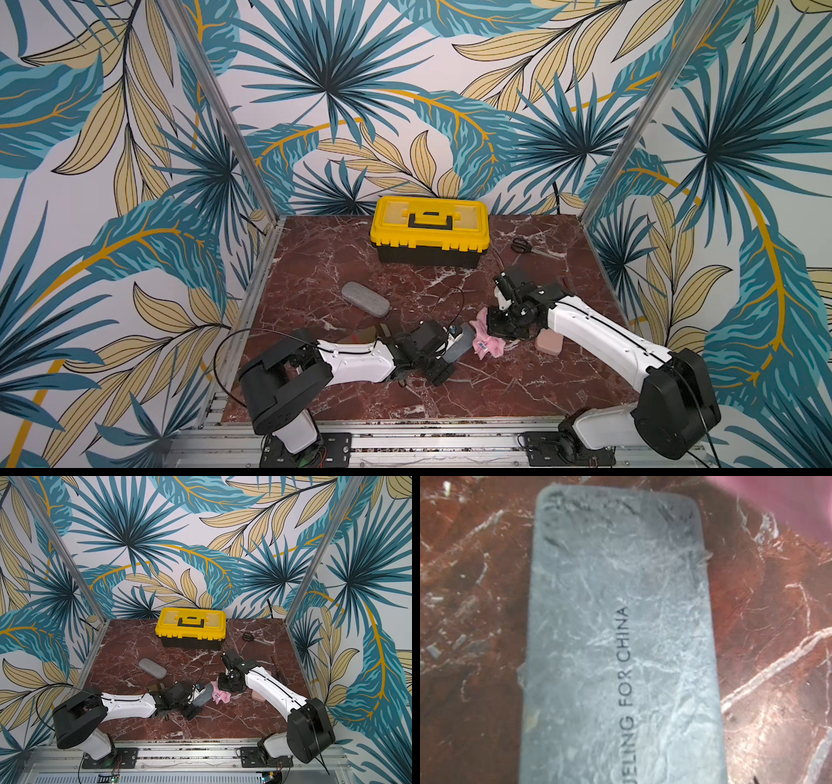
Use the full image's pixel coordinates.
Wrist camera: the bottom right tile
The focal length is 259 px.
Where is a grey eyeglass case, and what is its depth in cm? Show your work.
Pixel: (623, 665)
Edge pixels: (521, 685), (718, 685)
Span in pixels = 718 − 521 = 197 px
True span ≈ 6.6 cm
Distance from the camera = focal length × true span ÷ span in pixels = 259 × 6.6 ÷ 197 = 8.7 cm
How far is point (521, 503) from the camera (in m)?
0.135
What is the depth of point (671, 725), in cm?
8.5
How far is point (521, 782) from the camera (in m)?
0.076
